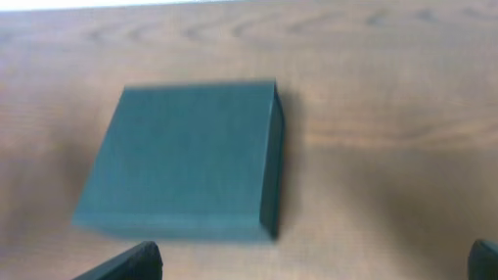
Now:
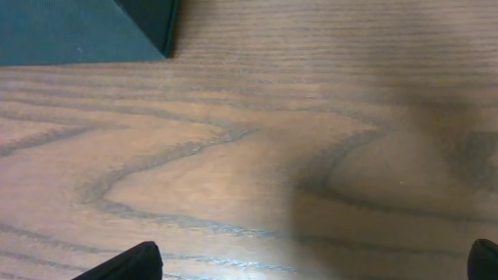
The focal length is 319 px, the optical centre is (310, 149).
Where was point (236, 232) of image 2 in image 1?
out of view
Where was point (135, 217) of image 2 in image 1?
out of view
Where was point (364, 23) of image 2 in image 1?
[391, 219]
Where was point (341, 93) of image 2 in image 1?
[381, 268]
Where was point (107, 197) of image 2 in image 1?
out of view
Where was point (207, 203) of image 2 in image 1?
out of view
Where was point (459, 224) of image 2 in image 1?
out of view
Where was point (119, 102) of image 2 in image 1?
[246, 271]
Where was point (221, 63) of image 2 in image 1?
[306, 245]
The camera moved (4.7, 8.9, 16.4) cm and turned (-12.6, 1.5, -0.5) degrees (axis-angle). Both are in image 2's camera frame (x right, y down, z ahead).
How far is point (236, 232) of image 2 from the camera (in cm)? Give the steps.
Match in image 1: out of view, so can't triangulate
Depth ≈ 18.5 cm
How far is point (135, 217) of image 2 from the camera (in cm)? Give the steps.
Match in image 1: out of view, so can't triangulate
Depth ≈ 19.1 cm
